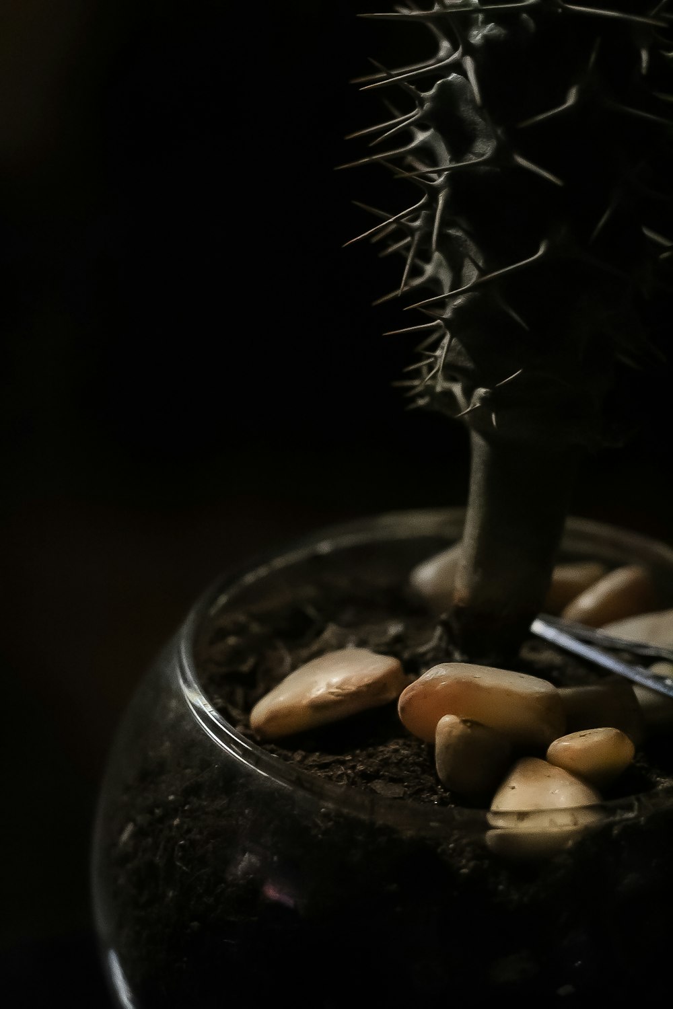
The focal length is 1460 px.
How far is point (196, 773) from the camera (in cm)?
29.5
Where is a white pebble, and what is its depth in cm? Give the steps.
Location: (483, 702)
Edge pixels: (402, 692), (562, 712)
Size in pixels = sqrt((562 - 402)^2 + (712 - 692)^2) = 161 px
Actual size: about 3.2 cm
Depth = focal length * actual size / size in pixels = 1460 * 3.2 / 161 = 29.0 cm
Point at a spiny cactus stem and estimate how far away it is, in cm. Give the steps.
Location: (507, 543)
Edge pixels: (483, 660), (527, 446)
Size in pixels = sqrt((527 - 483)^2 + (660 - 446)^2) = 218 px
Actual size: about 4.7 cm
Depth = focal length * actual size / size in pixels = 1460 * 4.7 / 218 = 31.5 cm
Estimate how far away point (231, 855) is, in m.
0.282
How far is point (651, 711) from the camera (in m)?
0.302
